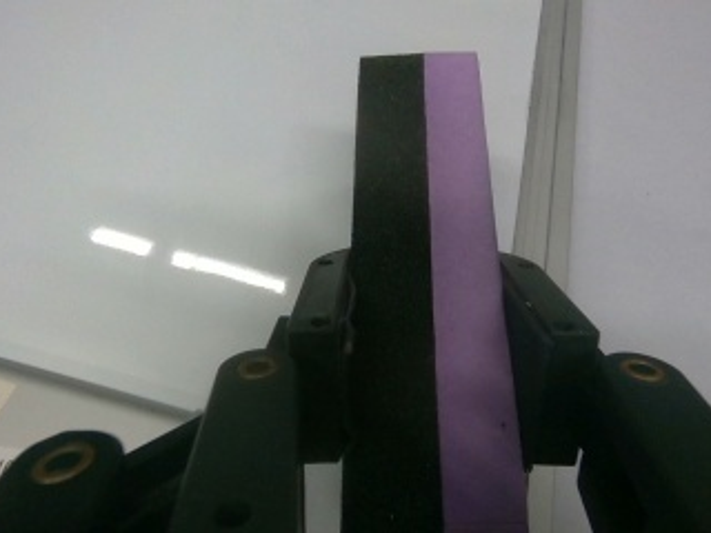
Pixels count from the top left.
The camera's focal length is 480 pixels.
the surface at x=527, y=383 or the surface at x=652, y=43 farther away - the surface at x=652, y=43
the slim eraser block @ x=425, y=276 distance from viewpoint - 9.2 cm
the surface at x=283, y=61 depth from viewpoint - 19.4 cm
